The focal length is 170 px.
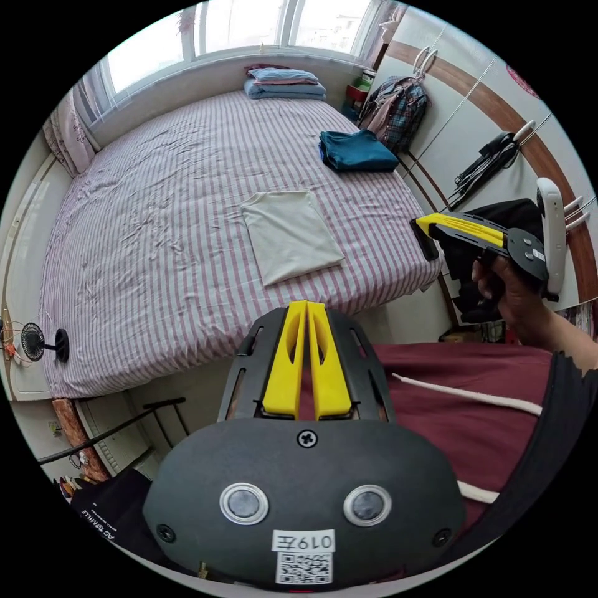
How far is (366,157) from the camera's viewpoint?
49.3cm

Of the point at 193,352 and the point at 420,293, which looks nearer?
the point at 193,352

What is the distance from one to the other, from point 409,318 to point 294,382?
118.1 centimetres

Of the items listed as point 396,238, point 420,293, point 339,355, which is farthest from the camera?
point 420,293

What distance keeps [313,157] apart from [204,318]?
67.8 centimetres

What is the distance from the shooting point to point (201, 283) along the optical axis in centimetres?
41.4

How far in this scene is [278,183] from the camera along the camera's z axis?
1.628ft

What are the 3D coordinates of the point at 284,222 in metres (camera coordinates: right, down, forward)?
(-0.051, -0.219, 0.454)

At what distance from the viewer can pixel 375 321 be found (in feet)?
3.222

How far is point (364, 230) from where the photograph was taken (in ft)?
1.622

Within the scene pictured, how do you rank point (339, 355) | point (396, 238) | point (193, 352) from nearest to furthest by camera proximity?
point (339, 355)
point (193, 352)
point (396, 238)

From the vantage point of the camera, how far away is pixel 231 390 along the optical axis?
0.217 feet

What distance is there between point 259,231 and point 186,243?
22.0 centimetres

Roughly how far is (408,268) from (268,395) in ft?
1.886

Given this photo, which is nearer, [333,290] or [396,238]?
[333,290]

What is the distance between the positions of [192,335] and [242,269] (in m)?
0.212

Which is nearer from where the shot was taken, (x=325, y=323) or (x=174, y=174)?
(x=325, y=323)

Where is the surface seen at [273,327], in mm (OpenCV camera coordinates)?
(-17, 14, 96)

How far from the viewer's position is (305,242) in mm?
449

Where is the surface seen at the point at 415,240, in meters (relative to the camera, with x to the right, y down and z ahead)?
(0.399, -0.220, 0.526)

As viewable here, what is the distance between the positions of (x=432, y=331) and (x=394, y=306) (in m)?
0.387

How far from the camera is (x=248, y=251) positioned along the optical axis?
1.464ft

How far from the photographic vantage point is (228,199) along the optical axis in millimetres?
465
